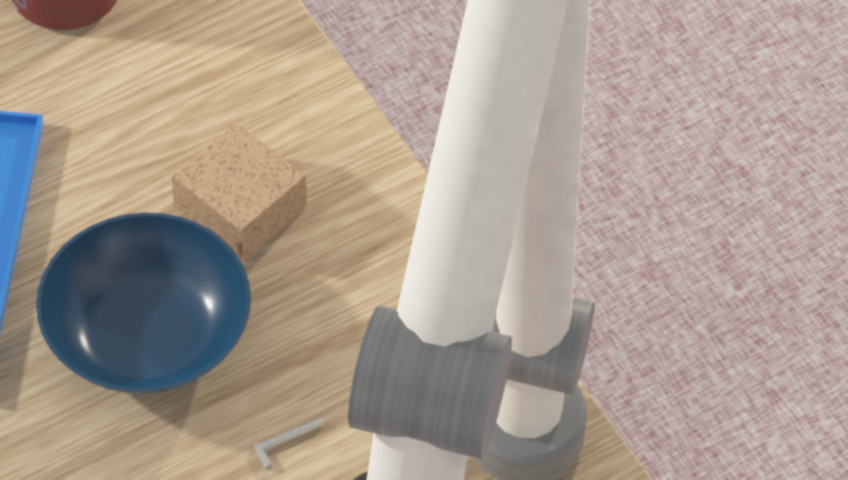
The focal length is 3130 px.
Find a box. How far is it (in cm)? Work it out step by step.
Location: (240, 190)
Edges: (195, 156), (283, 226)
Apparent size = √((283 - 195)² + (226 - 156)²) = 112 px
Real size ≈ 7.7 cm
Depth = focal length × real size / apparent size = 3130 × 7.7 / 112 = 215.2 cm
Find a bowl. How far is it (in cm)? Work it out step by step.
Location: (143, 302)
Edges: (36, 303), (250, 303)
Apparent size = 250 - 36 = 214 px
Real size ≈ 14.1 cm
Depth = focal length × real size / apparent size = 3130 × 14.1 / 214 = 206.2 cm
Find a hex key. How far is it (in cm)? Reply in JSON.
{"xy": [281, 439], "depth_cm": 205.0}
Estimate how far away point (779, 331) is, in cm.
284.6
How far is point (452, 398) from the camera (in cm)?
146.0
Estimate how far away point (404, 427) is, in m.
1.473
